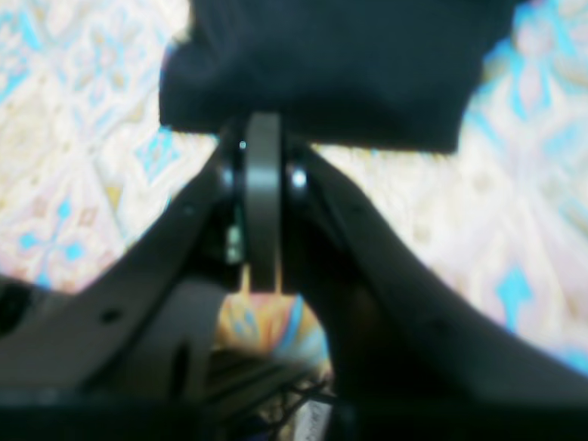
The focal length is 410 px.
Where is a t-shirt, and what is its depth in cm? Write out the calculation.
Position in the image: (345, 10)
Opposite edges: (192, 7), (511, 27)
Span in pixels = √((511 - 192)² + (27 - 7)²) = 320 px
Real span ≈ 18.7 cm
Depth = focal length × real span / span in pixels = 410 × 18.7 / 320 = 24.0 cm
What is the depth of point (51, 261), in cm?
26.5
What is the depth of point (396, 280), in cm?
6.4
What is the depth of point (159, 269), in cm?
6.7
